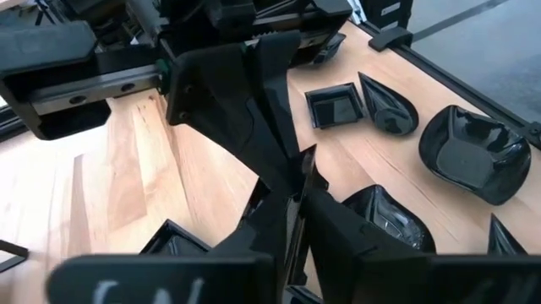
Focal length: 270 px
Someone directly behind the camera, looking where it looks, wants to face the glossy black rounded mini plate at (x=474, y=152). Should they turn left or right?
Answer: right
If a pan meant to centre the glossy black rounded mini plate at (x=474, y=152) went the wrong way, which edge of the view would the glossy black rounded mini plate at (x=474, y=152) drift toward, right or left?
Answer: right
